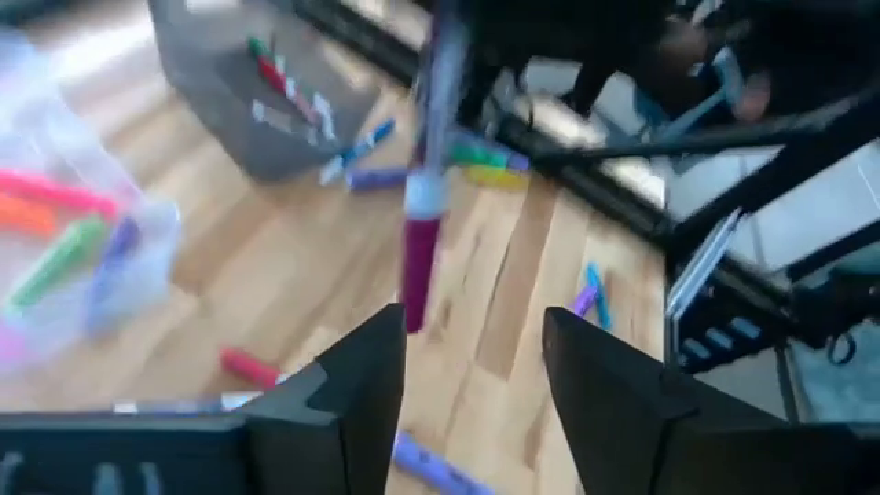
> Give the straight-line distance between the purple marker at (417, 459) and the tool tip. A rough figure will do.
The fingertips are 26 centimeters from the purple marker at (417, 459).
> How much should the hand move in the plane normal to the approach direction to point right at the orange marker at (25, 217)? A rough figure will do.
To center the orange marker at (25, 217) on the tool axis, the gripper moves 31 centimeters left and 3 centimeters down.
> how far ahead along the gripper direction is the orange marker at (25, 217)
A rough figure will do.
Estimated 21 centimeters.
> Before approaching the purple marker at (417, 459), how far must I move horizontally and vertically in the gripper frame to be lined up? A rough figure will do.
The in-plane displacement from the gripper axis to the purple marker at (417, 459) amounts to 3 centimeters left and 20 centimeters down.
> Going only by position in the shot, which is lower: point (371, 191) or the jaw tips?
In the shot, the jaw tips appear lower than point (371, 191).
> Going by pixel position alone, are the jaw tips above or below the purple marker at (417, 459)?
In the picture, the jaw tips are above the purple marker at (417, 459).
